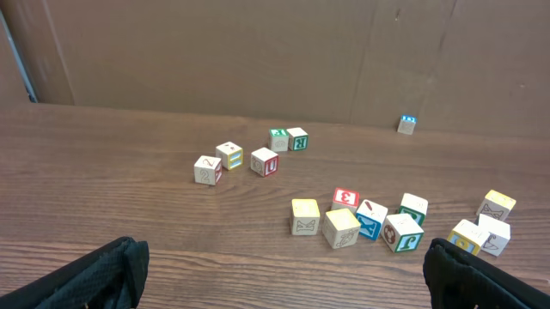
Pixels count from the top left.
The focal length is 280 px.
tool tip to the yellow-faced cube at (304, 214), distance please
22.5 centimeters.

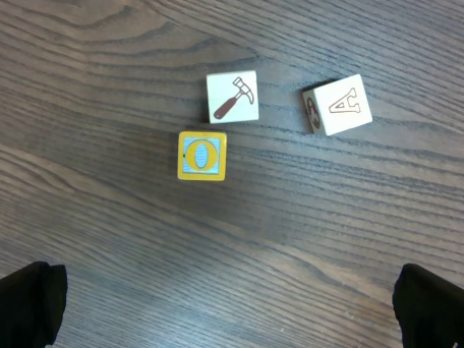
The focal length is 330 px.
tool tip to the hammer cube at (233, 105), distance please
12.7 centimeters.

